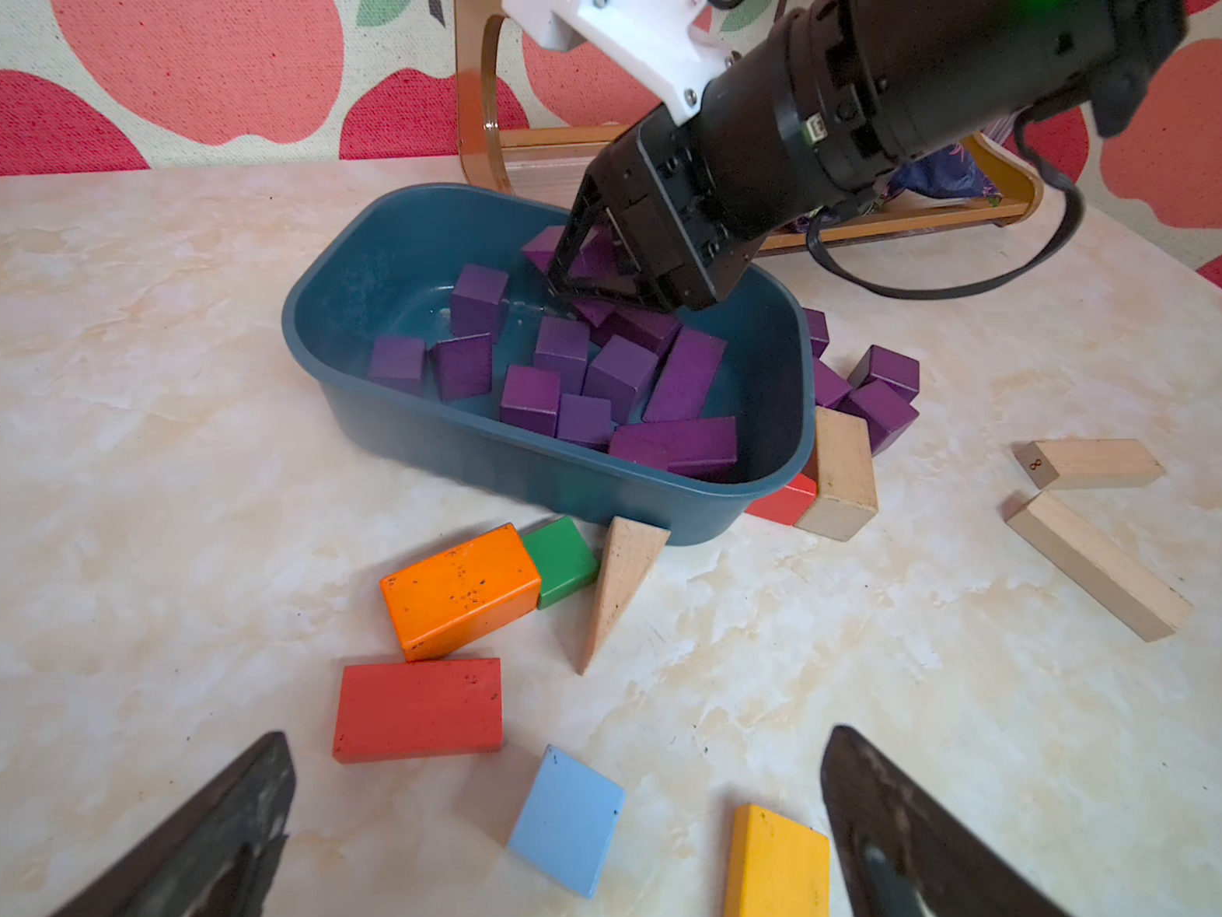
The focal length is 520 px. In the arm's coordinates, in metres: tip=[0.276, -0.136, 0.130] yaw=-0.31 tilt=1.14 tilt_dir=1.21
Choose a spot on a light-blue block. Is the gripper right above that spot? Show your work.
Light-blue block: at (567, 821)
Going straight down, the gripper lands at: (522, 814)
Error right in the picture ~ 0.014 m
Error up in the picture ~ -0.002 m
Picture right, in the arm's axes = (cos(yaw), sin(yaw)) = (cos(-0.31), sin(-0.31)) = (0.952, -0.305)
Picture up, in the arm's axes = (-sin(yaw), cos(yaw)) = (0.305, 0.952)
Move = error right * picture right + error up * picture up = 0.014 * (0.952, -0.305) + (-0.002) * (0.305, 0.952) = (0.013, -0.006) m
Goal = tip + move = (0.276, -0.136) + (0.013, -0.006) = (0.289, -0.142) m
Length of the move = sqrt(0.013**2 + (-0.006)**2) = 0.014 m
Lined up (within 0.02 m)? 0.014 < 0.02, so yes
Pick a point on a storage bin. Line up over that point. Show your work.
Storage bin: at (459, 452)
Going straight down, the gripper lands at: (522, 814)
Error right in the picture ~ -0.033 m
Error up in the picture ~ 0.129 m
Picture right, in the arm's axes = (cos(yaw), sin(yaw)) = (cos(-0.31), sin(-0.31)) = (0.952, -0.305)
Picture up, in the arm's axes = (-sin(yaw), cos(yaw)) = (0.305, 0.952)
Move = error right * picture right + error up * picture up = -0.033 * (0.952, -0.305) + 0.129 * (0.305, 0.952) = (0.008, 0.133) m
Goal = tip + move = (0.276, -0.136) + (0.008, 0.133) = (0.284, -0.003) m
Length of the move = sqrt(0.008**2 + 0.133**2) = 0.133 m
Lined up before the move (within 0.02 m)? 0.133 >= 0.02, so no
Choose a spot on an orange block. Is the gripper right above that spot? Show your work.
Orange block: at (459, 591)
Going straight down, the gripper lands at: (522, 814)
Error right in the picture ~ -0.026 m
Error up in the picture ~ 0.069 m
Picture right, in the arm's axes = (cos(yaw), sin(yaw)) = (cos(-0.31), sin(-0.31)) = (0.952, -0.305)
Picture up, in the arm's axes = (-sin(yaw), cos(yaw)) = (0.305, 0.952)
Move = error right * picture right + error up * picture up = -0.026 * (0.952, -0.305) + 0.069 * (0.305, 0.952) = (-0.004, 0.074) m
Goal = tip + move = (0.276, -0.136) + (-0.004, 0.074) = (0.272, -0.062) m
Length of the move = sqrt((-0.004)**2 + 0.074**2) = 0.074 m
Lined up (within 0.02 m)? 0.074 >= 0.02, so no
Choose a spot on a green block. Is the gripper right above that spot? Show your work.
Green block: at (560, 562)
Going straight down, the gripper lands at: (522, 814)
Error right in the picture ~ 0.015 m
Error up in the picture ~ 0.090 m
Picture right, in the arm's axes = (cos(yaw), sin(yaw)) = (cos(-0.31), sin(-0.31)) = (0.952, -0.305)
Picture up, in the arm's axes = (-sin(yaw), cos(yaw)) = (0.305, 0.952)
Move = error right * picture right + error up * picture up = 0.015 * (0.952, -0.305) + 0.090 * (0.305, 0.952) = (0.042, 0.081) m
Goal = tip + move = (0.276, -0.136) + (0.042, 0.081) = (0.318, -0.055) m
Length of the move = sqrt(0.042**2 + 0.081**2) = 0.091 m
Lined up (within 0.02 m)? 0.091 >= 0.02, so no
